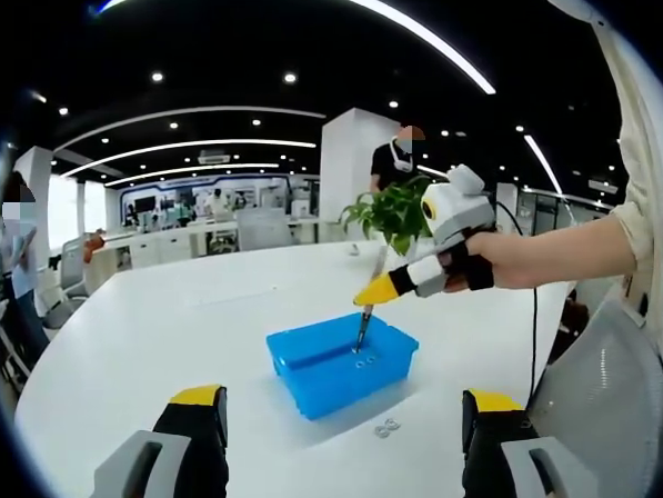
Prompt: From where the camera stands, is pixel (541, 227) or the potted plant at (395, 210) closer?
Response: The potted plant at (395, 210).

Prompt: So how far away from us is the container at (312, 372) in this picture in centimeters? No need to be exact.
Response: ~28 centimetres.

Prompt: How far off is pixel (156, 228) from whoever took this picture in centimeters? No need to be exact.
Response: ~430 centimetres.

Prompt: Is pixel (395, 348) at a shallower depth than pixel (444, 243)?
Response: No.

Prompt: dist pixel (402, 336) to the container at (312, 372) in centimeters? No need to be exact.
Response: ~13 centimetres.

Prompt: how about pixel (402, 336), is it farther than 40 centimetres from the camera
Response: No.

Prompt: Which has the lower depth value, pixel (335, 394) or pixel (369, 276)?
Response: Pixel (335, 394).

